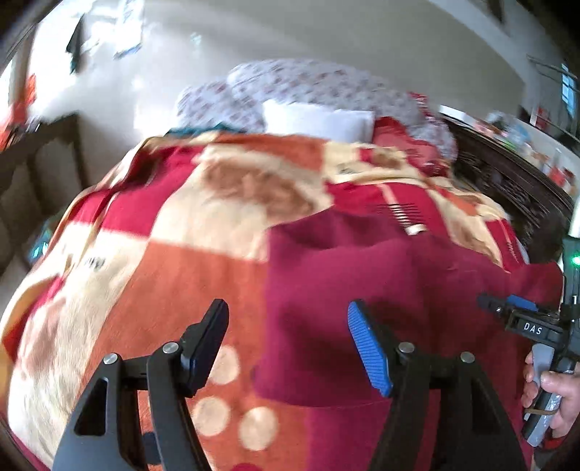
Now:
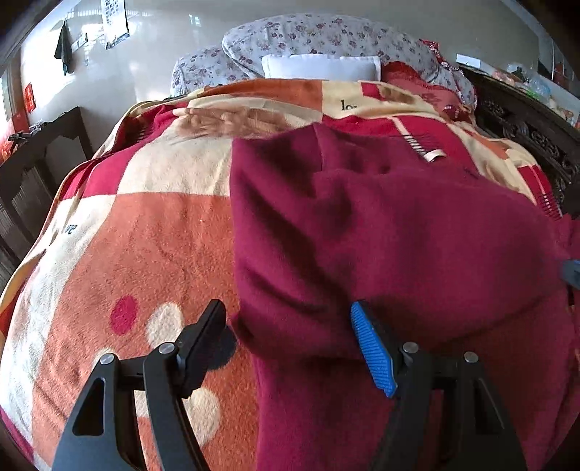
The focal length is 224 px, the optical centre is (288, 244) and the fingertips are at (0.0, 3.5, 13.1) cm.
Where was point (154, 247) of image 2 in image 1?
[200, 300]
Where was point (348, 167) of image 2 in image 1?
[353, 244]
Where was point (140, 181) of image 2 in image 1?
[178, 233]
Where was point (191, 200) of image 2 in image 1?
[235, 264]
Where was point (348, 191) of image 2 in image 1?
[352, 264]
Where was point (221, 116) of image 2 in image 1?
[244, 177]
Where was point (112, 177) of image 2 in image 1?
[142, 219]
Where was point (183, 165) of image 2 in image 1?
[223, 228]
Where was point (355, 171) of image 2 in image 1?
[357, 247]
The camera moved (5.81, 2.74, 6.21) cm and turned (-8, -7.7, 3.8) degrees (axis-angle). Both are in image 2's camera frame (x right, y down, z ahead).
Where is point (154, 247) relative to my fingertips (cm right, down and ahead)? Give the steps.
Match in image 1: (200, 300)
Lens distortion: too large to triangulate
Estimated depth ≈ 16.6 cm
Right of the camera ≈ -11.5 cm
Down from the camera ≈ 0.3 cm
Offset = (right, down, depth) - fingertips = (-11.5, 0.3, 16.6) - (0.0, 3.5, 13.1) = (-11.5, -3.2, 3.5) cm
If I closed now, would that point be between the fingertips? no
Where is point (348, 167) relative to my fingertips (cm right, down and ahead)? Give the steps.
Match in image 1: (353, 244)
Lens distortion: too large to triangulate
Estimated depth ≈ 16.0 cm
Right of the camera ≈ 4.6 cm
Down from the camera ≈ -5.9 cm
Offset = (right, down, depth) - fingertips = (4.6, -5.9, 16.0) - (0.0, 3.5, 13.1) = (4.6, -9.4, 2.9) cm
If I closed now, would that point be between the fingertips? no
